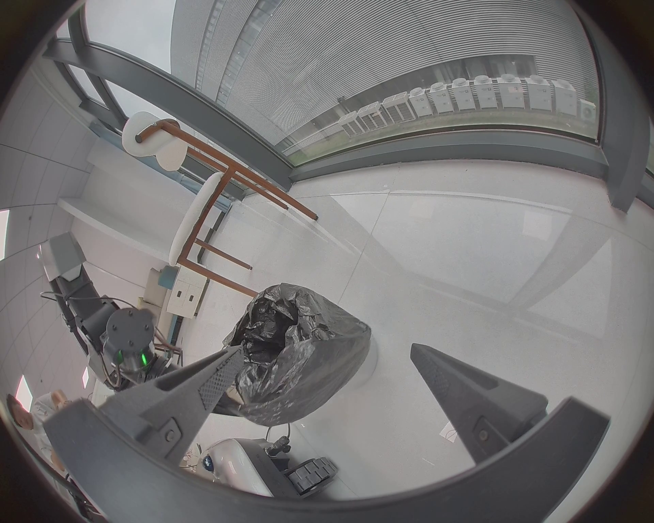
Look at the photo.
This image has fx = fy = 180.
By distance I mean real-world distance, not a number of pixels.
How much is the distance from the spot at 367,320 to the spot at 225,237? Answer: 2028 millimetres
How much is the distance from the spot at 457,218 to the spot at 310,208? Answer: 620 millimetres
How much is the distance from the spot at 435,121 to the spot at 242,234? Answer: 1504 millimetres
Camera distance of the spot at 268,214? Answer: 1168 millimetres
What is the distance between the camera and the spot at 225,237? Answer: 1927 millimetres
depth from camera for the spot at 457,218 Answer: 352 millimetres
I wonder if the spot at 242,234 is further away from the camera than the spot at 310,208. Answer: yes
